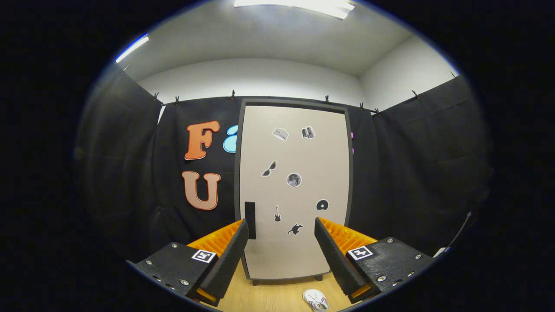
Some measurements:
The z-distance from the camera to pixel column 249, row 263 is 331 millimeters.
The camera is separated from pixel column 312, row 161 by 389 millimeters.
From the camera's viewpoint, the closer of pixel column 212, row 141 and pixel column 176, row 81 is pixel column 212, row 141.
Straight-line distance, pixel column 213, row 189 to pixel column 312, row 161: 666 millimeters.
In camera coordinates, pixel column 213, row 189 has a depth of 788 millimeters.
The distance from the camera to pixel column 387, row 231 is 789 millimeters.
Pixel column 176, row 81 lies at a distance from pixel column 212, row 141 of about 1391 millimeters.
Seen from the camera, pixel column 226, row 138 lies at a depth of 857 millimeters.
